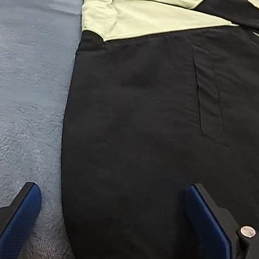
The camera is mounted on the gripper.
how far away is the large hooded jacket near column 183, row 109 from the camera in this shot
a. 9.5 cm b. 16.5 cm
b
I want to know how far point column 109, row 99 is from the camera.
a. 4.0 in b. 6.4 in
b
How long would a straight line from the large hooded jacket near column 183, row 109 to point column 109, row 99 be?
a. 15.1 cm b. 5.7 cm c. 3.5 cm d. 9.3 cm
b
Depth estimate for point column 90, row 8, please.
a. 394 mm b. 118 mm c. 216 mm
c
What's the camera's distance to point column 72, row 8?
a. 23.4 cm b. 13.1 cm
a
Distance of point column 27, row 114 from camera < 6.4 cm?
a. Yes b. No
b
